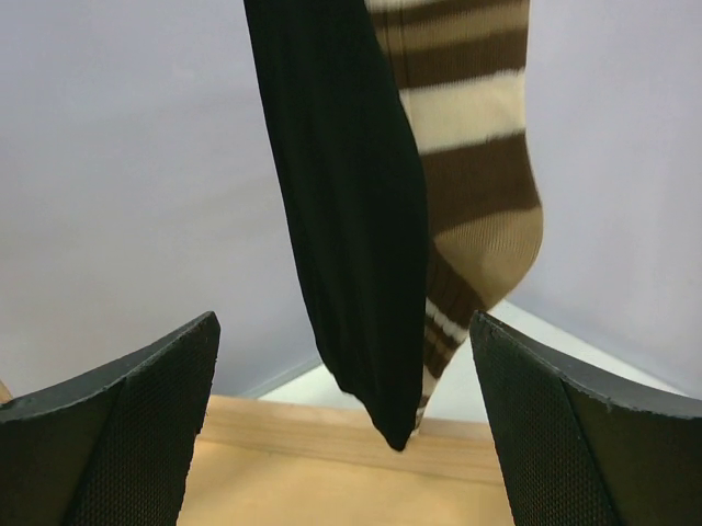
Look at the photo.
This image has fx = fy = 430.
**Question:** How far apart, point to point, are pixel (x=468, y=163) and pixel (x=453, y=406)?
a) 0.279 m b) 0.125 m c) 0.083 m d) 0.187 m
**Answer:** a) 0.279 m

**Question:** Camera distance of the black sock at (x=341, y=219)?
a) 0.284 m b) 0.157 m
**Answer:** b) 0.157 m

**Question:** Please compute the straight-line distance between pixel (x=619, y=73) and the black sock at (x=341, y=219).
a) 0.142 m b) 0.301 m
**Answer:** b) 0.301 m

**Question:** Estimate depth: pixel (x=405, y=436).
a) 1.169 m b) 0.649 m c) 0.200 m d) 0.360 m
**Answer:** c) 0.200 m

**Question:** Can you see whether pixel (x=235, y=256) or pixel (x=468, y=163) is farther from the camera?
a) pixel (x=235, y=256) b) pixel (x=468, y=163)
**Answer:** a) pixel (x=235, y=256)

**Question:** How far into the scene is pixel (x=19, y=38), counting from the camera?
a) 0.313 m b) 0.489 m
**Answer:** a) 0.313 m

